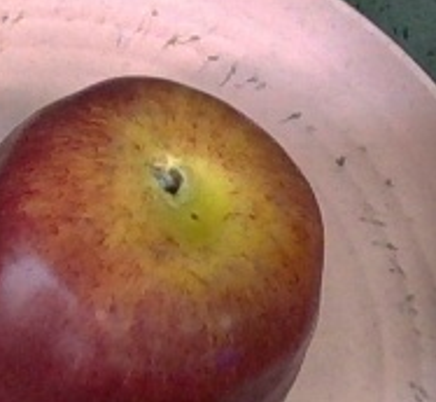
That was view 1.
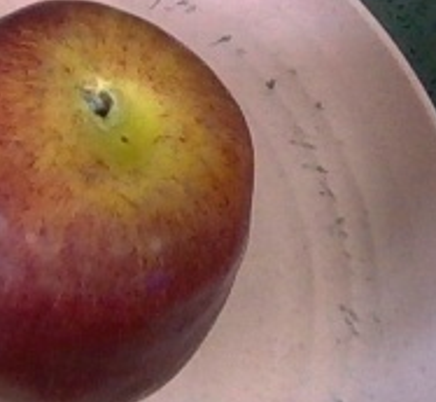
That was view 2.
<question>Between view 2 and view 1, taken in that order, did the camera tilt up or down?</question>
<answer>Up</answer>
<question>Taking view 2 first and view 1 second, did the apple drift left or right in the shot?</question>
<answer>Right</answer>
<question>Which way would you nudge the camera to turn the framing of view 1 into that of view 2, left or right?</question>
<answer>Right</answer>
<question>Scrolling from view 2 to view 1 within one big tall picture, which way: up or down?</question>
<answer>Up</answer>
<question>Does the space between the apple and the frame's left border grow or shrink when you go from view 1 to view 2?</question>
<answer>Shrink</answer>
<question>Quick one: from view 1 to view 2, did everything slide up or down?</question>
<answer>Up</answer>
